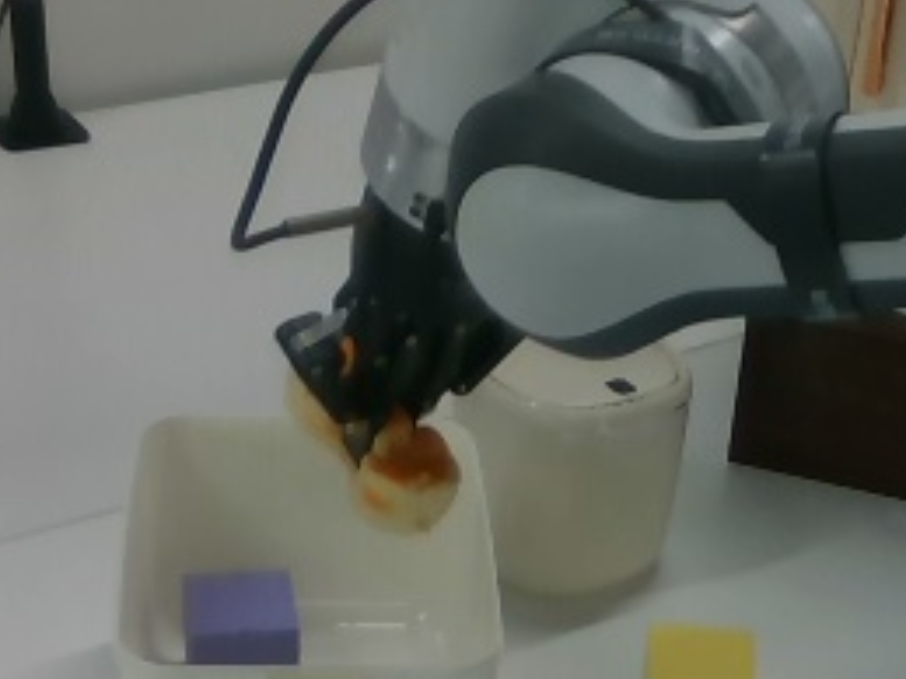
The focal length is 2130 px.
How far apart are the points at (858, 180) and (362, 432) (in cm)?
40.1
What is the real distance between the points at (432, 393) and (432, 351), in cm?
3.1
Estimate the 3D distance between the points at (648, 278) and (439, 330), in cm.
26.8
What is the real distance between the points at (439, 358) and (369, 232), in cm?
9.0
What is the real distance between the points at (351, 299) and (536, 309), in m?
0.220
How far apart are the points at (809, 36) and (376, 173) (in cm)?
19.3
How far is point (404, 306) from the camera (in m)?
0.917
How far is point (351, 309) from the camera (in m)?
0.939
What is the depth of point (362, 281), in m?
0.924
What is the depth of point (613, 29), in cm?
77.1
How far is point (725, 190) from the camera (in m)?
0.691
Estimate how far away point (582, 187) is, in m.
0.711
